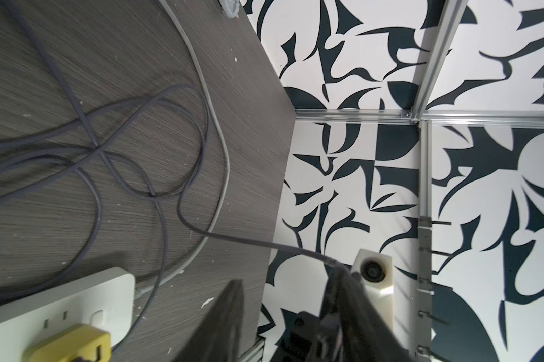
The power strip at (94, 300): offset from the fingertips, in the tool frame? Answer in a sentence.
You'd move 19.4 cm to the left, 12.7 cm down and 8.1 cm forward.

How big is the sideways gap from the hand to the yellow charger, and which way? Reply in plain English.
16.7 cm to the left to line up with the yellow charger.

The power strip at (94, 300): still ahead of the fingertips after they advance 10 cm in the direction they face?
no

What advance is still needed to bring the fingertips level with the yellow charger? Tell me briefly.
Close to 4.1 cm.

